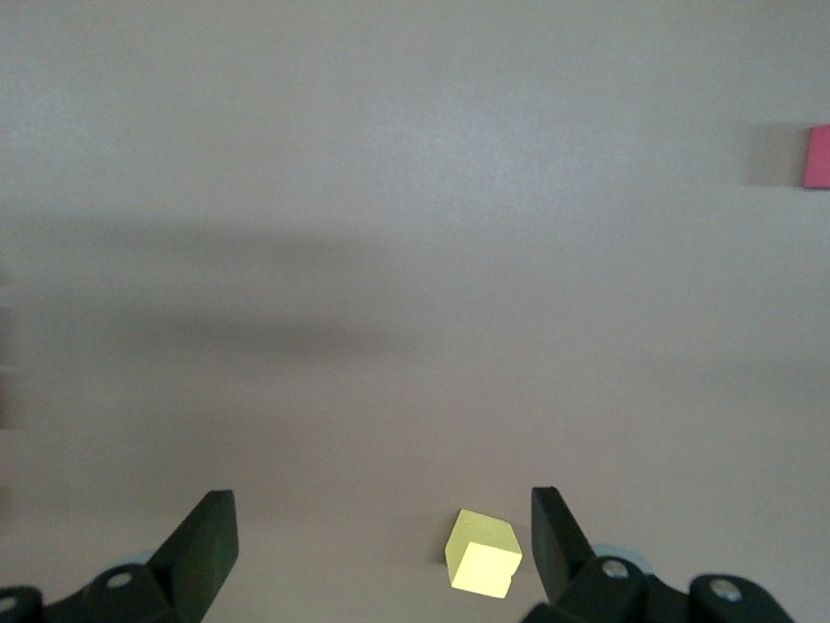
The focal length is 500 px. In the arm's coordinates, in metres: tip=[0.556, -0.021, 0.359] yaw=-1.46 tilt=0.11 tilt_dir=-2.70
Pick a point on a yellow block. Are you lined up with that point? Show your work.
Yellow block: at (483, 556)
Going straight down, the gripper lands at: (390, 295)
Offset right in the picture ≈ 0.091 m
Offset up in the picture ≈ -0.274 m
Picture right, in the arm's axes = (cos(yaw), sin(yaw)) = (cos(-1.46), sin(-1.46)) = (0.111, -0.994)
Picture up, in the arm's axes = (-sin(yaw), cos(yaw)) = (0.994, 0.111)
Move = offset right * picture right + offset up * picture up = 0.091 * (0.111, -0.994) + (-0.274) * (0.994, 0.111) = (-0.262, -0.121) m
New position = tip + move = (0.556, -0.021) + (-0.262, -0.121) = (0.294, -0.142) m
Length of the move = sqrt((-0.262)^2 + (-0.121)^2) = 0.289 m
Lined up (within 0.02 m)? 0.289 >= 0.02, so no
